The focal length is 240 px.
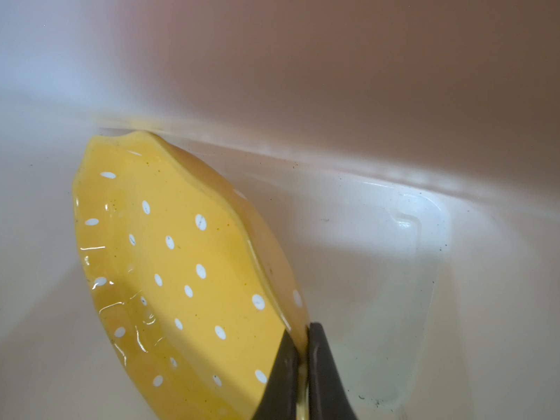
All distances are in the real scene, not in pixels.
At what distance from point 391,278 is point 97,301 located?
218mm

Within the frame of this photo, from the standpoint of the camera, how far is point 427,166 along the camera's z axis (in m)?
0.162

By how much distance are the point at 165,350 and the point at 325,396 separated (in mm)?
140

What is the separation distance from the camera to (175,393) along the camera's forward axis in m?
0.156

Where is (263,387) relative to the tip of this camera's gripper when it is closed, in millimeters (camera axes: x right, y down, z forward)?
(-17, 33, 23)

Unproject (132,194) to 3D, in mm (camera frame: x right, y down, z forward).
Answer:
(-88, -9, 149)

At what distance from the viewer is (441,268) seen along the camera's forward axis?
17.0 cm

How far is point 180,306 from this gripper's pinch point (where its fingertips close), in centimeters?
8.6

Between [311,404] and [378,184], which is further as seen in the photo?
[378,184]

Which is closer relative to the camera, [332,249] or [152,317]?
[152,317]

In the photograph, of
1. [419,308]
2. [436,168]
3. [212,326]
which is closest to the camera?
[212,326]

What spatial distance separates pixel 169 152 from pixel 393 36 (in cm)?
16.5

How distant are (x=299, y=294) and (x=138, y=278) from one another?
0.431 feet

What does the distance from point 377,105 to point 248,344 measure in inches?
6.60

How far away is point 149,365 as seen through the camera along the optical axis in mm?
167

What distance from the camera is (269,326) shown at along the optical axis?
0.109m

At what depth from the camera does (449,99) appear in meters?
0.152

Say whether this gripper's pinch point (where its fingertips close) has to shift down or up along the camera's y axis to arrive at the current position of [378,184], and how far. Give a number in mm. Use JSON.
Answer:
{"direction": "up", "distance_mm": 66}

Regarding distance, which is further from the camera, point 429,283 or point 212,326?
point 429,283

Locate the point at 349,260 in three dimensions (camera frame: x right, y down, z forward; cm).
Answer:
(5.9, 3.9, 19.2)

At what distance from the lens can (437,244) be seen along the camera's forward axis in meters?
0.168

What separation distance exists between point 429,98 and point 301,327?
0.165 meters

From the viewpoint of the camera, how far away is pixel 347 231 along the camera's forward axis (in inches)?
7.43

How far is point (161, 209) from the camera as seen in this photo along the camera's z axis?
5.42 inches

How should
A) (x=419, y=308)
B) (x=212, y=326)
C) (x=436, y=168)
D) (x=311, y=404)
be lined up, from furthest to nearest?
(x=419, y=308), (x=436, y=168), (x=212, y=326), (x=311, y=404)

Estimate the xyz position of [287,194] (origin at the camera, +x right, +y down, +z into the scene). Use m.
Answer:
(0.007, -0.013, 0.201)

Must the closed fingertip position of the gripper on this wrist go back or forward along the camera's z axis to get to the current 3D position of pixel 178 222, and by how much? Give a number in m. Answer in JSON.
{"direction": "forward", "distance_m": 0.037}
